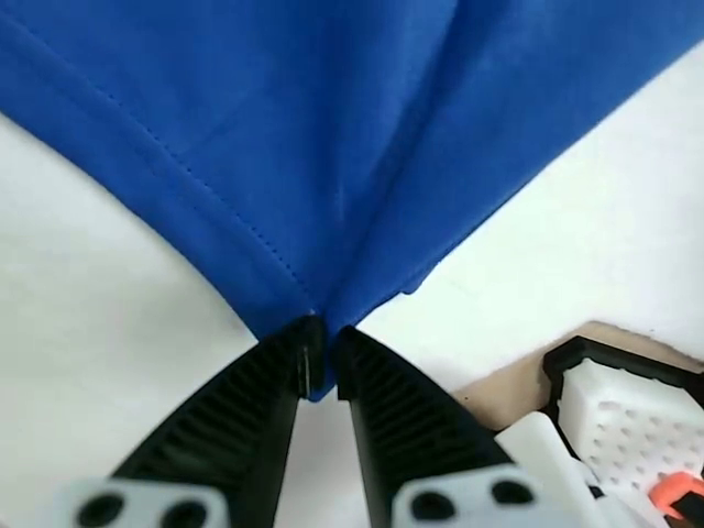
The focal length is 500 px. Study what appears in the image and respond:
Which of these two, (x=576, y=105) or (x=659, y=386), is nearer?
(x=576, y=105)

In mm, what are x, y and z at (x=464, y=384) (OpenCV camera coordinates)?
(41, 43, 179)

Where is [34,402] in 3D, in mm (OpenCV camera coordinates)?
(-106, 46, 168)

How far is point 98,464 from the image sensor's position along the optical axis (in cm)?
18.4

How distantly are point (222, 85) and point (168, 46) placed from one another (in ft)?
0.047

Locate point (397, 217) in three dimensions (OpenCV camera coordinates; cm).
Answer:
(1.3, -1.3, 13.9)

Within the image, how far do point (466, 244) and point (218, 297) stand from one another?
78mm

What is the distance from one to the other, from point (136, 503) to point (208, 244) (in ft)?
0.256

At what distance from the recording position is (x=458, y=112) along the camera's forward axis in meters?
0.130

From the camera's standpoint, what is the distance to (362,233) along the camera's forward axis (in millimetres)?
142

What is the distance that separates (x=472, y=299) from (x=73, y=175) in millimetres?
122

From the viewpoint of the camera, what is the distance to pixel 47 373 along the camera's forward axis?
16.2 centimetres

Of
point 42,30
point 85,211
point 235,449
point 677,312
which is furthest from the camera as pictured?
point 677,312

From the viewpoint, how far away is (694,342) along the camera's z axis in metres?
0.179

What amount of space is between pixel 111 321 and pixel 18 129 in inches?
2.37

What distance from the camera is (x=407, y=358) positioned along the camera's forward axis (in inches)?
6.77

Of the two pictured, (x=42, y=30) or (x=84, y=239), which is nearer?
(x=42, y=30)

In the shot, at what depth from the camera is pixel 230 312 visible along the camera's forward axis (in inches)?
6.14

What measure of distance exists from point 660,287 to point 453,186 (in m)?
0.084

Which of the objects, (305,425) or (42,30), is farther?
(305,425)

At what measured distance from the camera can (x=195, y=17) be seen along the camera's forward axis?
0.371ft

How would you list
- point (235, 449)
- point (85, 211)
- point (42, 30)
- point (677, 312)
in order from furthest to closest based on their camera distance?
point (677, 312)
point (85, 211)
point (42, 30)
point (235, 449)

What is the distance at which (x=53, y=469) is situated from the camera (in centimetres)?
18.4
